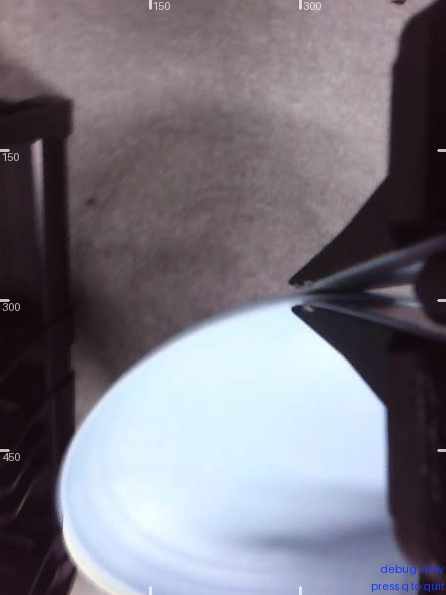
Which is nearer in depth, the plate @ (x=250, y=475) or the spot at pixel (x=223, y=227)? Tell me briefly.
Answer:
The plate @ (x=250, y=475) sits closer.
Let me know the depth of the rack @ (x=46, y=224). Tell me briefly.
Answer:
0.224 m or so.
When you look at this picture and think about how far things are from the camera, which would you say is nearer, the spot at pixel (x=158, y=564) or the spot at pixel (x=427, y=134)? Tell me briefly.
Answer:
Looks like the spot at pixel (x=427, y=134).
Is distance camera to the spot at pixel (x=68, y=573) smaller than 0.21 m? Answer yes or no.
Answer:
no
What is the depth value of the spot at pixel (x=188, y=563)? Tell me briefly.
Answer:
The depth is 0.227 m.
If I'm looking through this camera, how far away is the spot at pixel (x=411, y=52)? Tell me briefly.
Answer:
That's 0.055 m.
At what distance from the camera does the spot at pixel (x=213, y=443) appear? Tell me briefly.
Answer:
0.194 m or so.
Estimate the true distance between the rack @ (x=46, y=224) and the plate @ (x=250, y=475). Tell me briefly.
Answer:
It's about 0.160 m.
